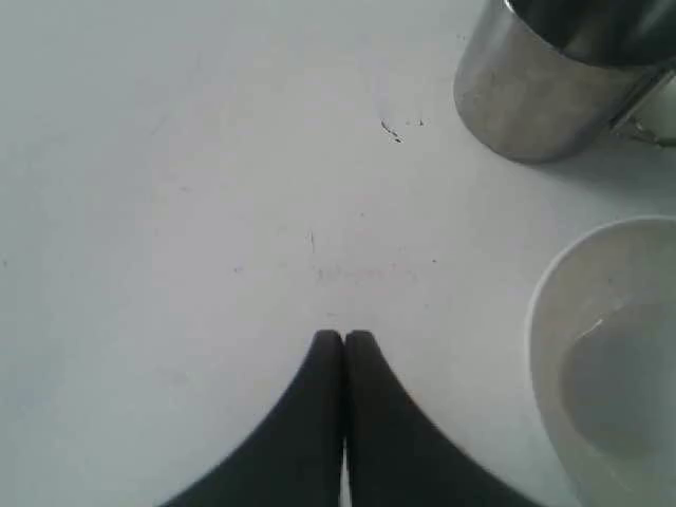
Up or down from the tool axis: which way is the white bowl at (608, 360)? down
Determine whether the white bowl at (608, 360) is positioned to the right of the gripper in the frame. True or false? true
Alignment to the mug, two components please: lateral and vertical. 7.8 cm to the right, 5.8 cm up
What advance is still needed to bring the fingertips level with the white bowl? 8.9 cm
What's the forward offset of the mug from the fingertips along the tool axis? 10.5 cm
